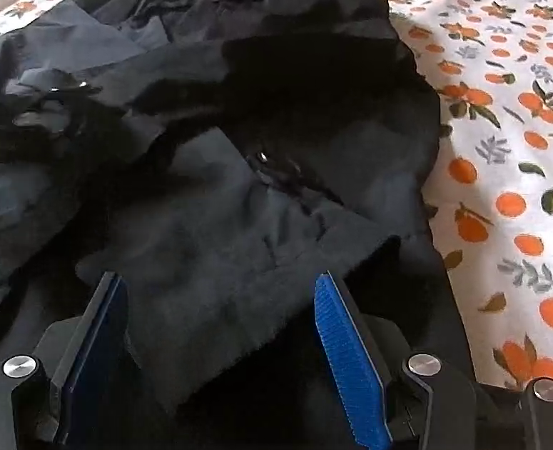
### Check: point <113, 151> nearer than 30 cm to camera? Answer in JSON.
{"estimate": true}

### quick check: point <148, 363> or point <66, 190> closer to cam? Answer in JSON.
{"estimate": "point <148, 363>"}

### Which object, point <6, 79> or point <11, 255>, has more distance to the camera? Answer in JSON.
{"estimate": "point <6, 79>"}

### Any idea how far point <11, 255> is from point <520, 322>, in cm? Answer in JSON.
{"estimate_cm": 24.1}

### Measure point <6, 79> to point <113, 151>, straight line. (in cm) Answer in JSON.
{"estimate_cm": 23.3}

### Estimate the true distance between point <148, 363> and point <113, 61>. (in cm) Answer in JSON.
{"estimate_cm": 30.7}

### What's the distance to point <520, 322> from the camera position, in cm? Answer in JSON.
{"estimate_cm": 18.3}

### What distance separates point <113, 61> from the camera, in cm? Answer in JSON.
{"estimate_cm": 35.3}

